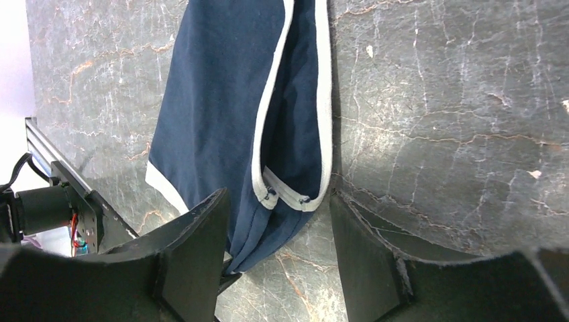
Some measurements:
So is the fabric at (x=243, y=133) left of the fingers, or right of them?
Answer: left
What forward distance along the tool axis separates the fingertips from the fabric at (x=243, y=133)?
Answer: 44 millimeters
